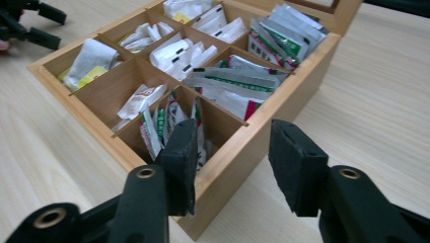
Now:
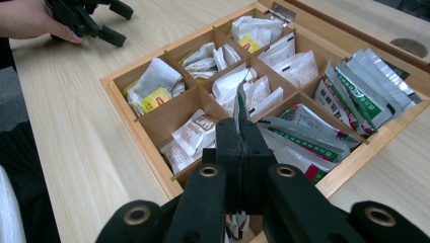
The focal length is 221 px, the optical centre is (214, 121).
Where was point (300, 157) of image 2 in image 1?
[239, 97]
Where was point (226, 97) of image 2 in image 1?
[166, 65]
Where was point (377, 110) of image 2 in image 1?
[298, 47]
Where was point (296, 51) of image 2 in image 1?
[227, 21]
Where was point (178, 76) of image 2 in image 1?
[114, 52]
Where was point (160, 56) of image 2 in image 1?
[93, 38]
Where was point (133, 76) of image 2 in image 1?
[66, 61]
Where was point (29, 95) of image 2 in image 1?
out of view
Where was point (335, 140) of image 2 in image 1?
[266, 75]
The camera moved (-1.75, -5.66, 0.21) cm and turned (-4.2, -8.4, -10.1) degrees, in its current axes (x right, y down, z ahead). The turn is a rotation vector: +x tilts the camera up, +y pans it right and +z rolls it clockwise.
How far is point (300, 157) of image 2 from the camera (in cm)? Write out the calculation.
In image 1: (239, 97)
Lens distortion: small
Corrected for the turn = (239, 97) rotated by (4.2, 8.4, 10.1) degrees = (278, 87)
Parallax in y = 87 − 157 = -70 px
Pixels from centre = 87 − 121 = -34 px
Depth = (focal length × move down − pixels from centre × move ahead) / parallax = (221 × (-5.66) − (-34) × 0.21) / (-70) = (-1250.86 − (-7.14)) / (-70) = -1243.72 / (-70) = 17.8 cm
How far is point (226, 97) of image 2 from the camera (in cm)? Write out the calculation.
In image 1: (166, 65)
Lens distortion: small
Corrected for the turn = (166, 65) rotated by (4.2, 8.4, 10.1) degrees = (210, 44)
Parallax in y = 44 − 97 = -53 px
Pixels from centre = 44 − 121 = -77 px
Depth = (focal length × move down − pixels from centre × move ahead) / parallax = (221 × (-5.66) − (-77) × 0.21) / (-53) = (-1250.86 − (-16.17)) / (-53) = -1234.69 / (-53) = 23.3 cm
